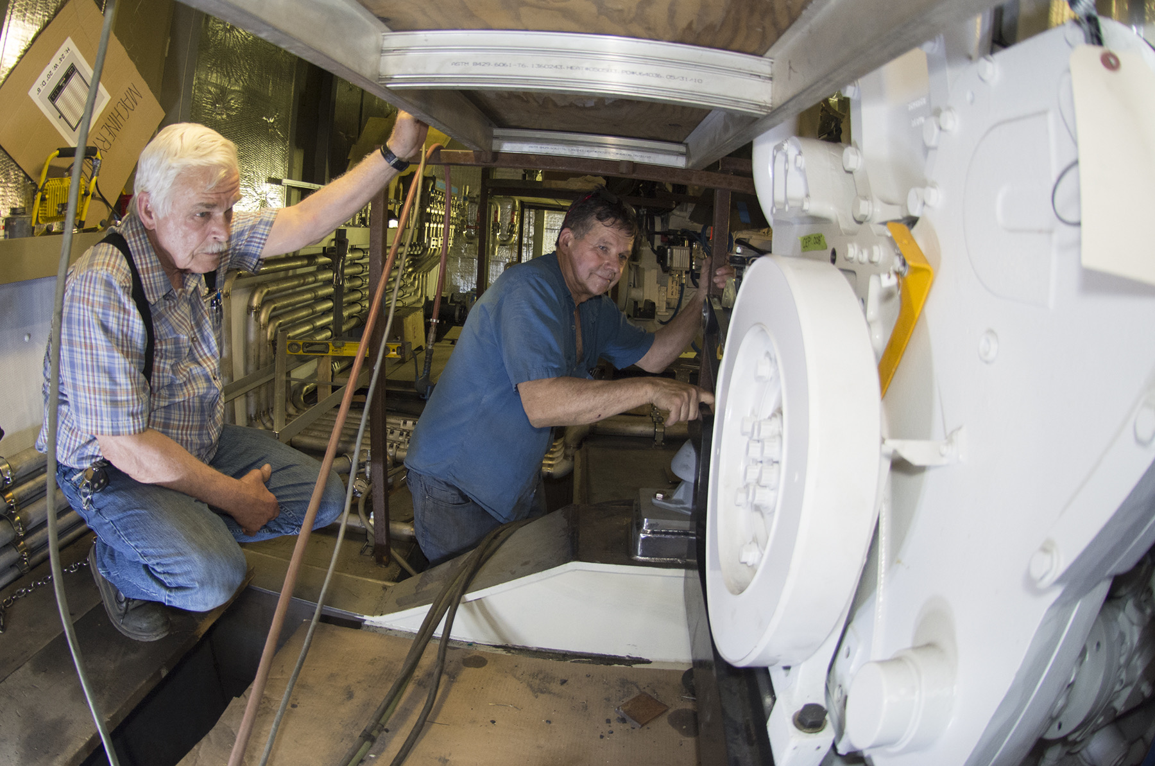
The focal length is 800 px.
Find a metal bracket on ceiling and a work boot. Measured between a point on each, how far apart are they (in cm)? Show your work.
Metal bracket on ceiling: at (577, 67), depth ≈ 119.4 cm
Work boot: at (129, 609), depth ≈ 179.2 cm
Difference across the image ≈ 139.9 cm
Depth difference = 179.2 − 119.4 = 59.8 cm
Straight-line distance = √(difference across the image² + depth difference²) = √(139.9² + 59.8²) = 152.1 cm
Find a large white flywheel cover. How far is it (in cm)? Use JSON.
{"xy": [789, 463], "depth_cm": 99.2}
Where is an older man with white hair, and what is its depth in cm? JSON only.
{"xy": [171, 381], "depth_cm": 173.7}
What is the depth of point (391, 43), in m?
1.224
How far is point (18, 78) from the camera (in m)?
1.847
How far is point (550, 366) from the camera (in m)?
1.892
